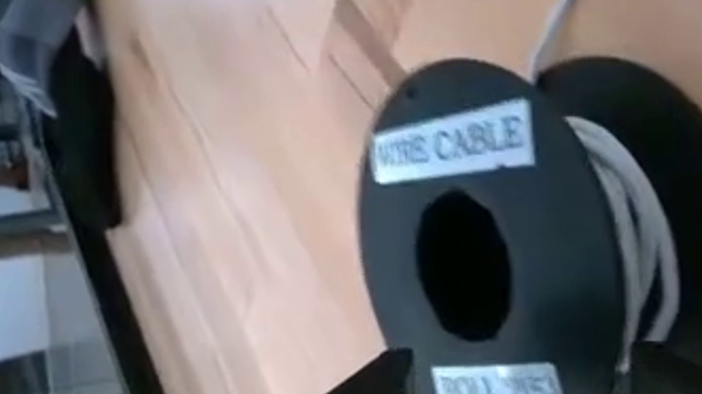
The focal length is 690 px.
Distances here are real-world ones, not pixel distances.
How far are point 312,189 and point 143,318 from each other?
1.048ft

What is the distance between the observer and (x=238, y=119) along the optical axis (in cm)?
28.6

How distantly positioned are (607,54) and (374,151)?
0.150 feet

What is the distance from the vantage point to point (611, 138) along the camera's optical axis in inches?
4.44

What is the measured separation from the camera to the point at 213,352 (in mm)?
376

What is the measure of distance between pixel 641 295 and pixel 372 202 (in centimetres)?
5.3

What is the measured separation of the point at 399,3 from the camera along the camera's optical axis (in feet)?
0.58

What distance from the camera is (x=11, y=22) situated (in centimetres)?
45.3

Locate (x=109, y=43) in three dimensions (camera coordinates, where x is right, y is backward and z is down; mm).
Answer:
(-144, -460, -93)

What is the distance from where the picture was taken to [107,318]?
1.741 ft

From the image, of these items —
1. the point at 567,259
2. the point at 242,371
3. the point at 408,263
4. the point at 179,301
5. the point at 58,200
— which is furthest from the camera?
the point at 58,200

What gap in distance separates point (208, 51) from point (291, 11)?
84 mm

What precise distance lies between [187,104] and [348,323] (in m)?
0.16

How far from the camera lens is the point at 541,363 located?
0.10 m

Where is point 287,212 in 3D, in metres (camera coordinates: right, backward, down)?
(-0.022, -0.258, 0.006)

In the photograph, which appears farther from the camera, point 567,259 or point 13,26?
point 13,26

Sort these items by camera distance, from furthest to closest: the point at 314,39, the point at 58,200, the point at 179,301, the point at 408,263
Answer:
the point at 58,200
the point at 179,301
the point at 314,39
the point at 408,263

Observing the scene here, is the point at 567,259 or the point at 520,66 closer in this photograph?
the point at 567,259

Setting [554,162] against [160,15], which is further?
[160,15]

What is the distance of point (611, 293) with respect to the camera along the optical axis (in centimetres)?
8.8

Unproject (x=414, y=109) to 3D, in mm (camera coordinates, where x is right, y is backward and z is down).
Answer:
(11, -117, -15)

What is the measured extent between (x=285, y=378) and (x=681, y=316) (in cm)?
20.6

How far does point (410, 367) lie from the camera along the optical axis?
0.302 ft
